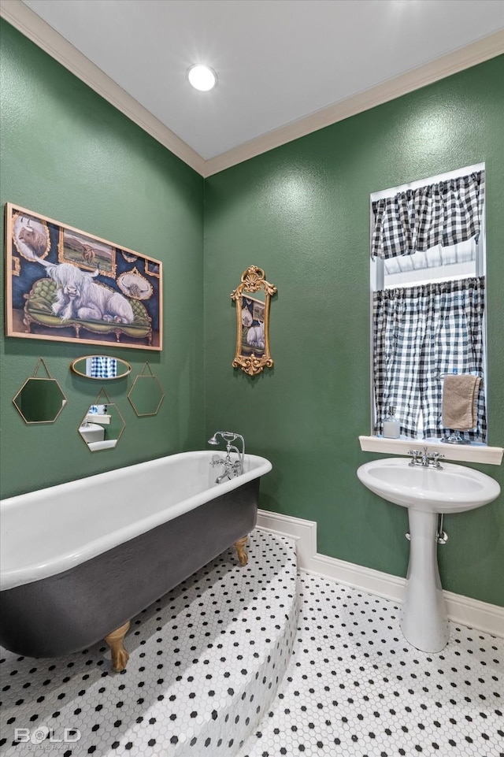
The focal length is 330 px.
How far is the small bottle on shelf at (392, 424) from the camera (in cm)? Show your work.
Edges: (391, 405), (390, 439)
True size ~ 20.1 cm
Size in the image = sqrt((391 - 390)**2 + (439 - 405)**2) = 34 px
Depth = focal length * true size / size in the image = 330 * 20.1 / 34 = 195.1 cm
